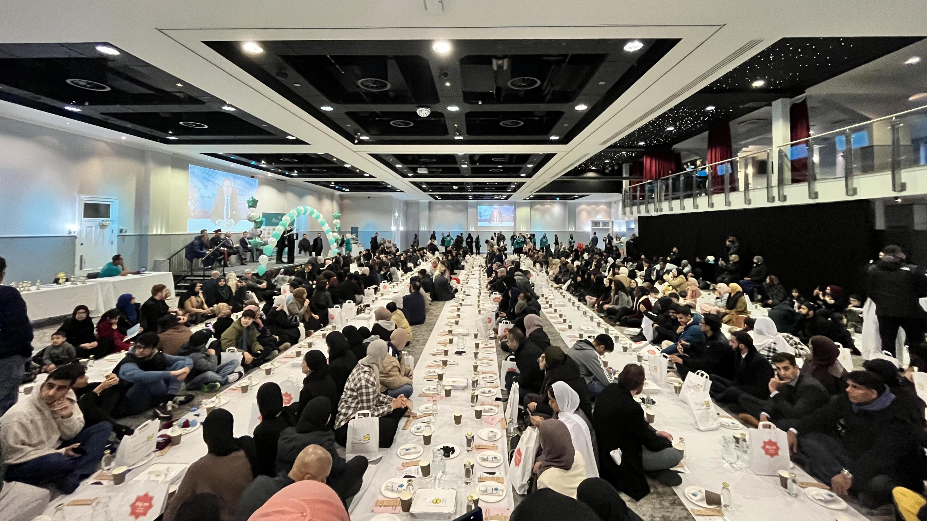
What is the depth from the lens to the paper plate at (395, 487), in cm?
283.2
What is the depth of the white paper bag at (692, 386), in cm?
394.7
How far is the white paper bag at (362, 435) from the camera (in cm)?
324.2
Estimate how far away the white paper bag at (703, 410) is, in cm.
377.1
